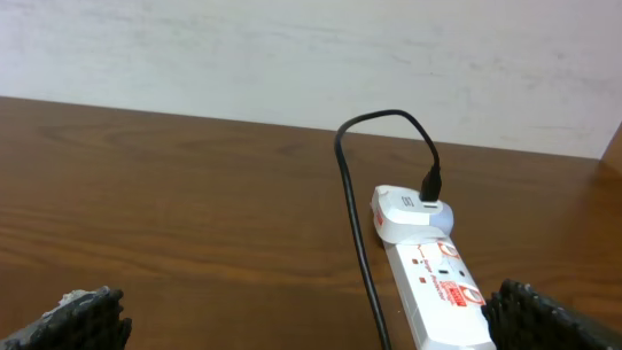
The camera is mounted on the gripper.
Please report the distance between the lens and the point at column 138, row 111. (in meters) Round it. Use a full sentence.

In this image, the depth of the point at column 138, row 111 is roughly 0.60 meters.

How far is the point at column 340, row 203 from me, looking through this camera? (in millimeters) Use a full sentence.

Relative to the camera, the point at column 340, row 203 sits at a depth of 441 millimeters.

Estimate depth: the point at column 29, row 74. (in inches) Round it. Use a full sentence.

In camera coordinates, the point at column 29, row 74 has a depth of 23 inches.

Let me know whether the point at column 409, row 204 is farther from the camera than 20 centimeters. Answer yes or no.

yes

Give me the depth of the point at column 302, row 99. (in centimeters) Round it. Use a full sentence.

Looking through the camera, the point at column 302, row 99 is about 61 centimeters away.

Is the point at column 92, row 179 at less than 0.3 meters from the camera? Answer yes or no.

no

